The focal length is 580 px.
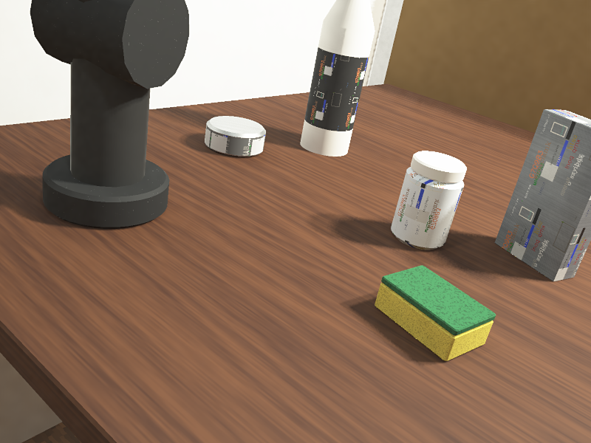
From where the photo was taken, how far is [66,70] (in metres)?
0.869

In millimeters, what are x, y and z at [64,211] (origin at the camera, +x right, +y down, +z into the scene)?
(-222, -10, 557)

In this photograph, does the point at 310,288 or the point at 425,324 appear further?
the point at 310,288

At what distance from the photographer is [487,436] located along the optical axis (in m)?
0.402

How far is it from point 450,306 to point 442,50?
39.40 inches

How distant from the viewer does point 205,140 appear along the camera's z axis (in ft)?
2.695

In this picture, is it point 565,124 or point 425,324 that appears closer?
point 425,324

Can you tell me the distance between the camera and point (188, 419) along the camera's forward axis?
0.369m

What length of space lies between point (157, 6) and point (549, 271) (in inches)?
19.06

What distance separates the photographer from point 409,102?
130.3 cm

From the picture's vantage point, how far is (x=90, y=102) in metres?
0.534

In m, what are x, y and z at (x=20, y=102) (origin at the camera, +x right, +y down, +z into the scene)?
(-0.398, -0.172, 0.836)

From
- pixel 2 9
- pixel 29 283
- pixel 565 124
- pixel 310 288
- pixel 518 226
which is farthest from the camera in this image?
pixel 2 9

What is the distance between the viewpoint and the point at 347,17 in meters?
0.797

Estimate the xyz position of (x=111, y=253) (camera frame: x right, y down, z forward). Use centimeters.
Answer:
(-16.8, 2.9, 52.8)

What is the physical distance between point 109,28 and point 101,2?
0.023 meters

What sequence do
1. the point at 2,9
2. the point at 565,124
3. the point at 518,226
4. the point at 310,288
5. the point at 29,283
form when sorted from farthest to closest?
the point at 2,9
the point at 518,226
the point at 565,124
the point at 310,288
the point at 29,283

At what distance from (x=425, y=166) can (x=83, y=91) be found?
34.5cm

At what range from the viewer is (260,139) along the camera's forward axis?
81.0 centimetres

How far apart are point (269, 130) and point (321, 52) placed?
0.549 ft

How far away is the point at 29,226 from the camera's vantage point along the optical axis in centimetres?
54.7

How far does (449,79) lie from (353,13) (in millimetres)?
622
